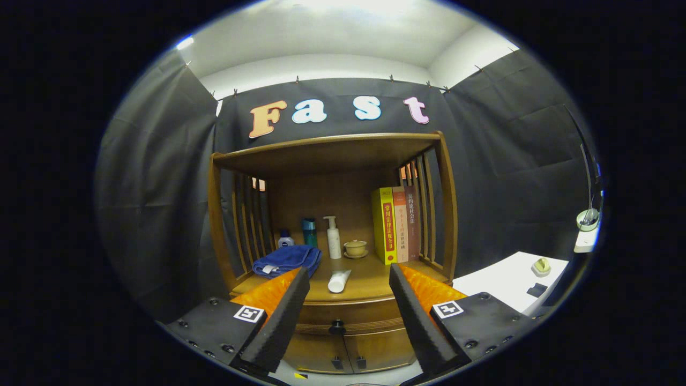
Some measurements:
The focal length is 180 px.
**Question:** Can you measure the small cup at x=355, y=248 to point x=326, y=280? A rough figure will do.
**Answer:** Approx. 22 cm.

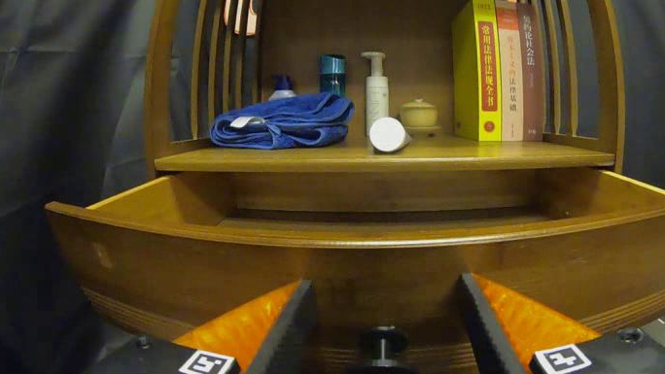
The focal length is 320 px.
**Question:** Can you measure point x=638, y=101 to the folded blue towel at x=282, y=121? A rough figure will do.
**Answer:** Approx. 159 cm.

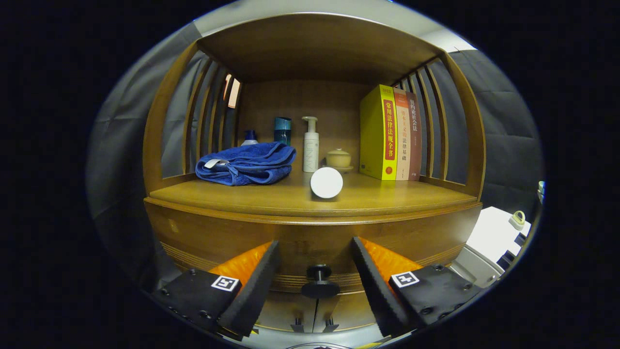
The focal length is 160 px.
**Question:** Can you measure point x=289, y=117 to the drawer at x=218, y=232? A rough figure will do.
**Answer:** Approx. 51 cm.

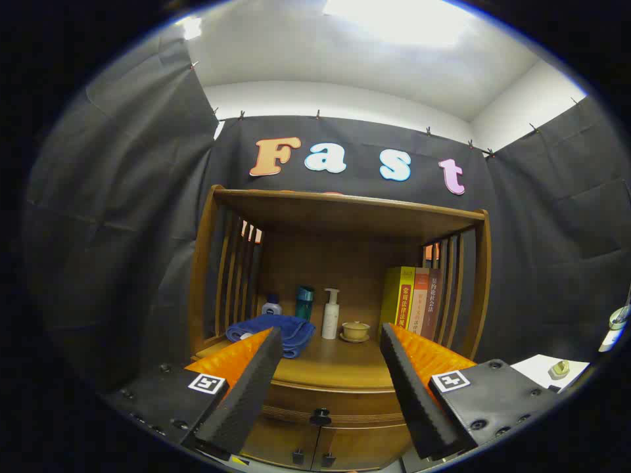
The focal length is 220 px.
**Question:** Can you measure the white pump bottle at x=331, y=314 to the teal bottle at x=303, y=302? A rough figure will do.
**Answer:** Approx. 11 cm.

